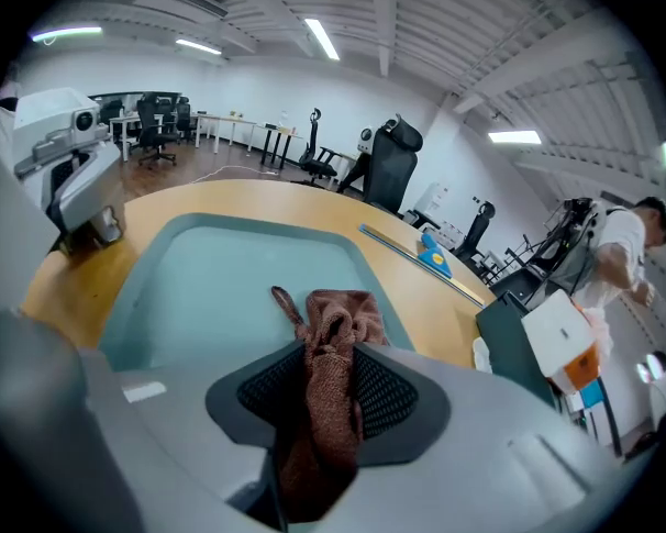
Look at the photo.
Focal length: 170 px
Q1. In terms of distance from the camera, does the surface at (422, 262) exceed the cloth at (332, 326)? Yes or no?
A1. Yes.

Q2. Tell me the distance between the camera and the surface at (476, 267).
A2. Approximately 170 cm.

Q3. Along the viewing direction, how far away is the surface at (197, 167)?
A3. It's about 198 cm away.

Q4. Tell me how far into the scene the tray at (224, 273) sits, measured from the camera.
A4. I'd say 14 cm.

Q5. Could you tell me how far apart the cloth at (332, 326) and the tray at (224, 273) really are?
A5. Looks like 11 cm.

